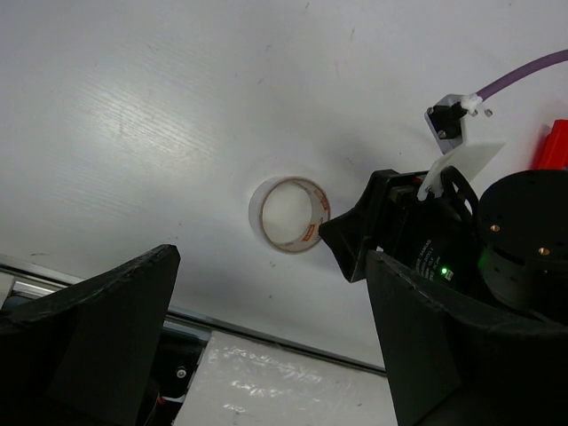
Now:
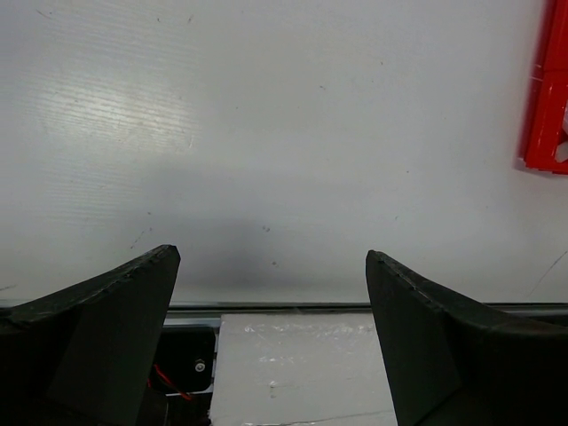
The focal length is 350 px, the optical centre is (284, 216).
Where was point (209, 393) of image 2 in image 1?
[179, 403]
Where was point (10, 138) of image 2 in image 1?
[89, 135]
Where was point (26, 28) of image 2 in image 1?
[133, 58]
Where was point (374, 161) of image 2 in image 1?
hidden
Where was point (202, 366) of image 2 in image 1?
[184, 373]
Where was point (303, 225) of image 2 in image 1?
[302, 269]
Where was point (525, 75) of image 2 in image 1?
hidden
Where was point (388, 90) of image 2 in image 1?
hidden
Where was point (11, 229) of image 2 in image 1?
[63, 207]
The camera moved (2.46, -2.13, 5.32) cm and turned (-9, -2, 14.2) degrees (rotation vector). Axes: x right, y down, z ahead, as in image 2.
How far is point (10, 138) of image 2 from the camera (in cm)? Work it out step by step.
Match in image 1: (89, 135)
Lens distortion: small
Corrected for the turn = (89, 135) rotated by (9, 2, -14.2) degrees = (77, 128)
Shift in x = 77 - 10 = 67 px
Pixels from centre = 77 - 284 = -207 px
Depth = (focal length × move right - pixels from centre × move ahead) / shift = (350 × 2.46 - (-207) × 5.32) / 67 = (861 - (-1101.24)) / 67 = 1962.24 / 67 = 29.3 cm
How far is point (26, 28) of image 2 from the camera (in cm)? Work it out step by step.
Match in image 1: (133, 58)
Lens distortion: small
Corrected for the turn = (133, 58) rotated by (9, 2, -14.2) degrees = (93, 35)
Shift in x = 93 - 26 = 67 px
Pixels from centre = 93 - 284 = -191 px
Depth = (focal length × move right - pixels from centre × move ahead) / shift = (350 × 2.46 - (-191) × 5.32) / 67 = (861 - (-1016.12)) / 67 = 1877.12 / 67 = 28.0 cm
